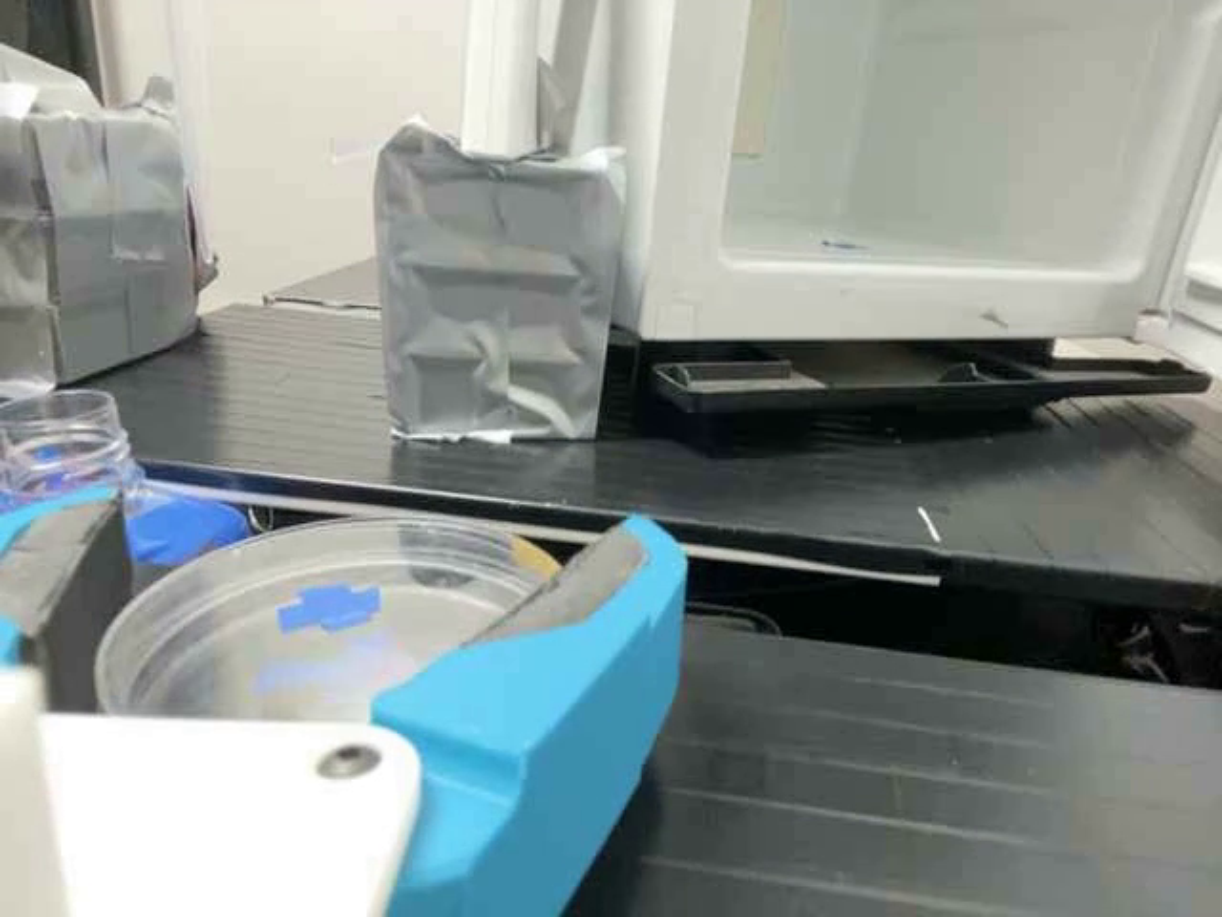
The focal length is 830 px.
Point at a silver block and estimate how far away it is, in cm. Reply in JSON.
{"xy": [493, 308], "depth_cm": 33.4}
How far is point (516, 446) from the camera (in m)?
0.349
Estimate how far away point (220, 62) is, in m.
1.165
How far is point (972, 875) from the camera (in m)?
0.150
